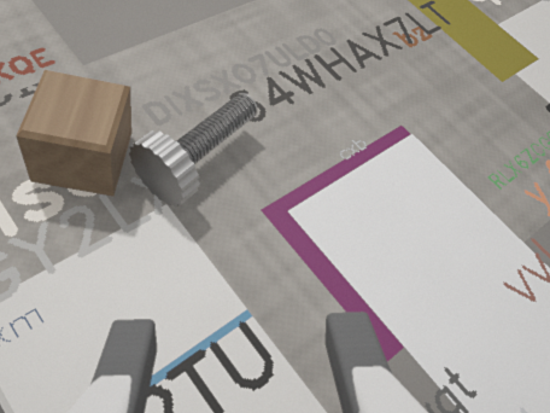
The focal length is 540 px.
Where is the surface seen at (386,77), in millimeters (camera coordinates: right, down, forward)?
(47, -54, 230)

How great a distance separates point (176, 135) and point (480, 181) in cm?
11.6

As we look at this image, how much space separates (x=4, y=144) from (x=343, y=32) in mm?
146

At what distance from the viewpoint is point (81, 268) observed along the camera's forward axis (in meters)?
0.160

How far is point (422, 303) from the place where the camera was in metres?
0.178

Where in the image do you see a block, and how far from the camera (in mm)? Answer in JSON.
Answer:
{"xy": [76, 133], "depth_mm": 153}

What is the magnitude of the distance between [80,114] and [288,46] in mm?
103

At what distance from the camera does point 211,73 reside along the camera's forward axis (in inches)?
8.33

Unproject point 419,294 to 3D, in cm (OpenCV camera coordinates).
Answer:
(4.7, 2.9, 18.0)

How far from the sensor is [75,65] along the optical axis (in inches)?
7.85

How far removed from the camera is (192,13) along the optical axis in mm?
226

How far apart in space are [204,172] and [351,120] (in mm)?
64

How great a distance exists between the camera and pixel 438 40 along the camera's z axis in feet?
0.820

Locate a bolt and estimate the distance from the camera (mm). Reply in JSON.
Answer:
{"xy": [174, 164], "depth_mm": 159}

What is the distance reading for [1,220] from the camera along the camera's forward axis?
0.534 feet

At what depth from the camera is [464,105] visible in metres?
0.231
